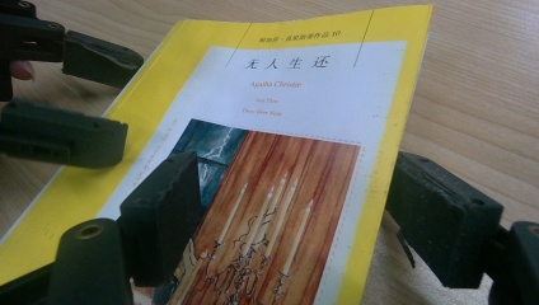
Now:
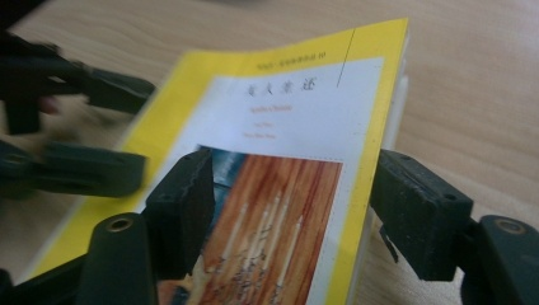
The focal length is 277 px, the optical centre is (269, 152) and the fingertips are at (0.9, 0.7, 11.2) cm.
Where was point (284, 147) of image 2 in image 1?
[292, 126]
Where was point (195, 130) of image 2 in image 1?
[188, 103]
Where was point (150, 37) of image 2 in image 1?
[138, 5]
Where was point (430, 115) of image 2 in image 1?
[442, 97]
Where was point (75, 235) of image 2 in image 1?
[45, 212]
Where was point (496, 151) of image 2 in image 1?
[513, 138]
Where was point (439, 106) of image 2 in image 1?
[452, 88]
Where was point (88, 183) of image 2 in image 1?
[58, 149]
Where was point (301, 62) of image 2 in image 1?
[312, 39]
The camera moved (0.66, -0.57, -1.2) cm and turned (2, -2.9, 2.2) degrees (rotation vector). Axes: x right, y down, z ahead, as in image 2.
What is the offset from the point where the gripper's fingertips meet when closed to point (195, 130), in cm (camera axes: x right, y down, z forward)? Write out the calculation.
Match in image 1: (188, 103)
Lens distortion: small
Without the rotation = (188, 103) rotated by (-2, 2.9, -2.2) degrees = (202, 116)
Disparity in y = 116 − 130 = -14 px
Pixels from centre = 116 − 152 = -36 px
Depth = (focal length × move down − pixels from centre × move ahead) / disparity = (277 × (-0.57) − (-36) × (-1.2)) / (-14) = (-157.89 − 43.2) / (-14) = -201.09 / (-14) = 14.4 cm
Right of the camera = (x − centre x) × depth / focal length = (195 − 269) × 14.4 / 277 = -3.8 cm
Down from the camera = (y − centre y) × depth / focal length = (130 − 152) × 14.4 / 277 = -1.1 cm
Offset = (right, down, depth) − fingertips = (-3.8, -1.1, 14.4) − (0.9, 0.7, 11.2) = (-4.7, -1.8, 3.2) cm
Would the fingertips close on that exact spot? no
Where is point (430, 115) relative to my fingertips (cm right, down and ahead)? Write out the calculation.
Match in image 1: (442, 97)
Lens distortion: small
Without the rotation = (442, 97) rotated by (-2, 2.9, -2.2) degrees = (459, 98)
Disparity in x = 459 − 430 = 29 px
Pixels from centre = 459 − 269 = 190 px
Depth = (focal length × move right − pixels from centre × move ahead) / disparity = (277 × 0.66 − 190 × (-1.2)) / 29 = (182.82 − (-228)) / 29 = 410.82 / 29 = 14.2 cm
Right of the camera = (x − centre x) × depth / focal length = (430 − 269) × 14.2 / 277 = 8.3 cm
Down from the camera = (y − centre y) × depth / focal length = (115 − 152) × 14.2 / 277 = -1.9 cm
Offset = (right, down, depth) − fingertips = (8.3, -1.9, 14.2) − (0.9, 0.7, 11.2) = (7.4, -2.6, 3.0) cm
Would the fingertips close on that exact spot? no
